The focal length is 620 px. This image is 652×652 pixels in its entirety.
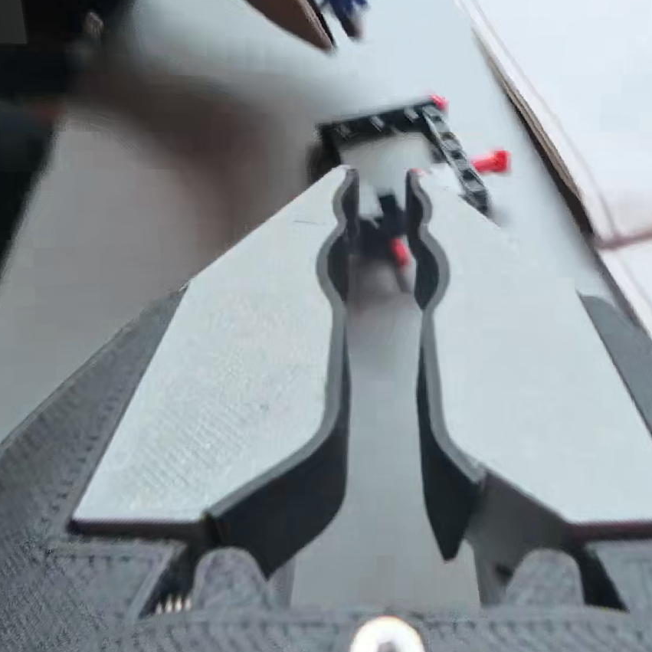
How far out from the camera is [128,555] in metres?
0.067

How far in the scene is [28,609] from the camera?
64mm

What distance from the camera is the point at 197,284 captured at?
100mm

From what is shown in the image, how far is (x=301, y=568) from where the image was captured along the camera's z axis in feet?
0.633

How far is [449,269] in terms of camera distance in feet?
0.324

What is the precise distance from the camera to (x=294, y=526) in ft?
0.250

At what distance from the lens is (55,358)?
0.249 metres

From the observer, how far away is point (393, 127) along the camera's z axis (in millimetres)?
273

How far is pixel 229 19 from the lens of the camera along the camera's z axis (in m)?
0.346
